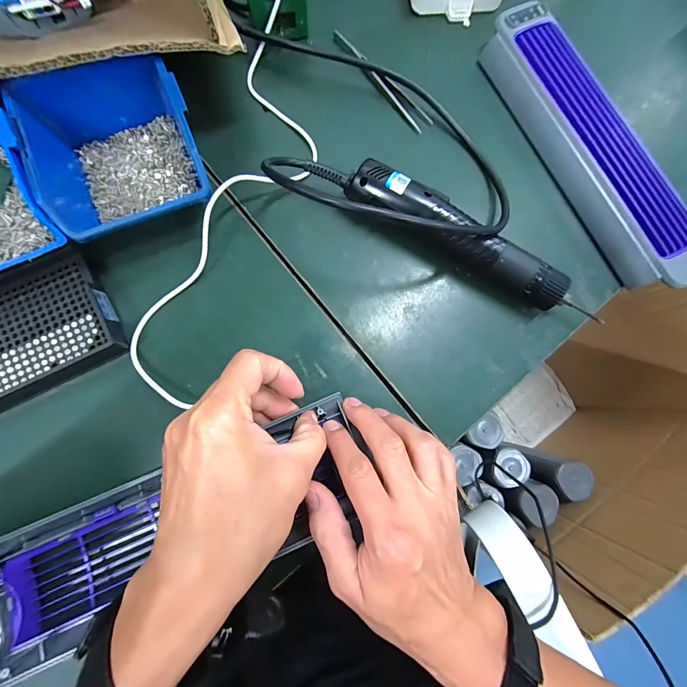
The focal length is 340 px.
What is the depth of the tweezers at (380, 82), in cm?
32.9
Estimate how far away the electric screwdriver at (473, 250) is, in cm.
28.1
